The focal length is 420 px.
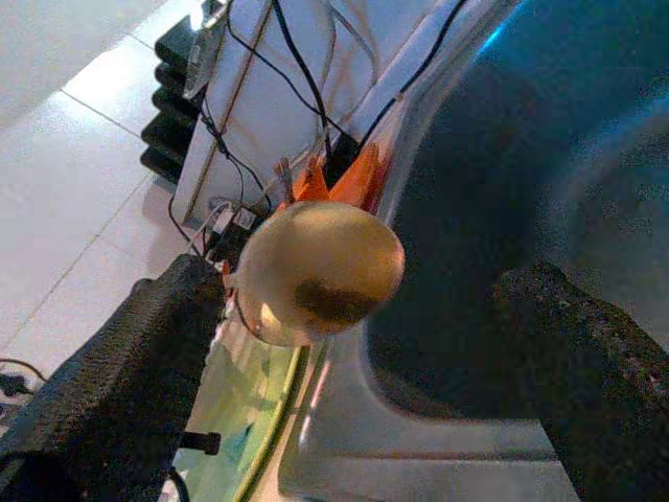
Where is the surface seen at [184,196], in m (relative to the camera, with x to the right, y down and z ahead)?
(-0.303, -0.102, 0.856)

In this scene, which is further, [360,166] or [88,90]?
[88,90]

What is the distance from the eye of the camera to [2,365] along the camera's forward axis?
2.471ft

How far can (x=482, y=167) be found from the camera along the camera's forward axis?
1.299 feet

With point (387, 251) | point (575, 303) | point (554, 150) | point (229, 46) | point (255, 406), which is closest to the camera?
point (575, 303)

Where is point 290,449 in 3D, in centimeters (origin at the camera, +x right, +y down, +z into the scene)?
(-2.6, 12.6, 25.9)

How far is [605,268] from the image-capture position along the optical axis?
13.72 inches

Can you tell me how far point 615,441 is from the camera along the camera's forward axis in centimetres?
6.5

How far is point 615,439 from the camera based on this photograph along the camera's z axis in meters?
0.065

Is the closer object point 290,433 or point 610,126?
point 290,433

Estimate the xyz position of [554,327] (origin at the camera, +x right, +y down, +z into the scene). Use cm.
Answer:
(4.2, 1.5, 7.9)

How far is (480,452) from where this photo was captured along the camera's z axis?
5.06 inches

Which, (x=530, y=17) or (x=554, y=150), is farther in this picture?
(x=554, y=150)

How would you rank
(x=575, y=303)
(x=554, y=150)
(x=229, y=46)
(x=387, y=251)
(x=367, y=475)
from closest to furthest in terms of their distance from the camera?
(x=575, y=303) → (x=387, y=251) → (x=367, y=475) → (x=554, y=150) → (x=229, y=46)

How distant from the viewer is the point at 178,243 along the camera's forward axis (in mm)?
958

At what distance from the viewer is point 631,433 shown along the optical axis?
0.062 meters

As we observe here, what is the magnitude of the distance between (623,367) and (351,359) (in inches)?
7.98

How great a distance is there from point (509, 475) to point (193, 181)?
31.01 inches

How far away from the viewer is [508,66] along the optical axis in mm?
372

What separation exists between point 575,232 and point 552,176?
60 millimetres

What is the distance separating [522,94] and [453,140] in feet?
0.239

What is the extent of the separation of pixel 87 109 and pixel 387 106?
80.8cm
